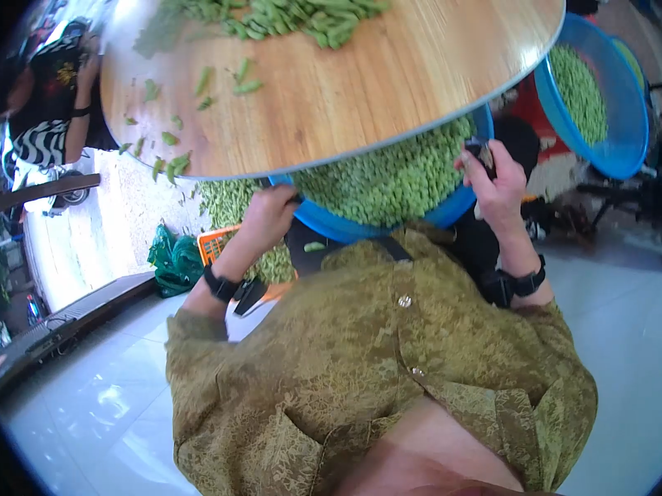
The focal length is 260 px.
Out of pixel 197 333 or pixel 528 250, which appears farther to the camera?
pixel 197 333

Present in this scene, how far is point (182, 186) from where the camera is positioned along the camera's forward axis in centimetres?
123.4

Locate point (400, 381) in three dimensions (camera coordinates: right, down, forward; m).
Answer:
(0.047, 0.094, 0.157)

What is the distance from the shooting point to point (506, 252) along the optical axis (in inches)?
11.11

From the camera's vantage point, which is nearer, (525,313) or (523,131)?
(525,313)

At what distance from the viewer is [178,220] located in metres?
1.317

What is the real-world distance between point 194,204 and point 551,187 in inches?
71.54

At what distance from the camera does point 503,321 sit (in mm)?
208

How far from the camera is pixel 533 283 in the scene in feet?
0.878

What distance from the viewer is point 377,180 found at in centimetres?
44.8

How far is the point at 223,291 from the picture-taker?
340 millimetres

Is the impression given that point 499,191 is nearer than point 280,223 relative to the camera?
Yes

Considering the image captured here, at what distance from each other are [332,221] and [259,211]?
0.184 metres

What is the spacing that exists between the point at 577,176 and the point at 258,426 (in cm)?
141.8

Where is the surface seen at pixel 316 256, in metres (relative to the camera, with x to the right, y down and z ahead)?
(-0.030, 0.017, 0.523)

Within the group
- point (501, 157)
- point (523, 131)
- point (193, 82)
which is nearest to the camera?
point (501, 157)

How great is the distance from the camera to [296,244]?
1.725 ft

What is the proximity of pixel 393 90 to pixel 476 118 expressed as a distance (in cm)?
22.3

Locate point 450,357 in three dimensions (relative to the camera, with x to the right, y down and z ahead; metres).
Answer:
(0.094, 0.089, 0.173)

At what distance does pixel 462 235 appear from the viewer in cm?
44.4

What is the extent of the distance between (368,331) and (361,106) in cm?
24.9

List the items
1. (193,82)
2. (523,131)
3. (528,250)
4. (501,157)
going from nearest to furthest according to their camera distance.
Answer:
1. (501,157)
2. (528,250)
3. (193,82)
4. (523,131)

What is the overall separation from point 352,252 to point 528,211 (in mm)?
892
